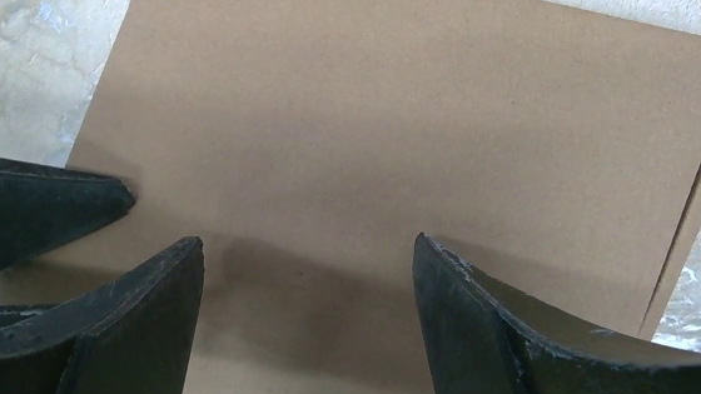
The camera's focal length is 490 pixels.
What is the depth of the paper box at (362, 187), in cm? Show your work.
True span ~ 19.3 cm
Edges: (102, 76), (659, 315)
Span in pixels = sqrt((659 - 102)**2 + (315 - 76)**2) = 606 px
Distance = focal length * true span / span in pixels = 490 * 19.3 / 606 = 15.6 cm
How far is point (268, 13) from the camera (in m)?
0.16
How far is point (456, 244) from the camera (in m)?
0.15
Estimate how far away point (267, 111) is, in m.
0.16
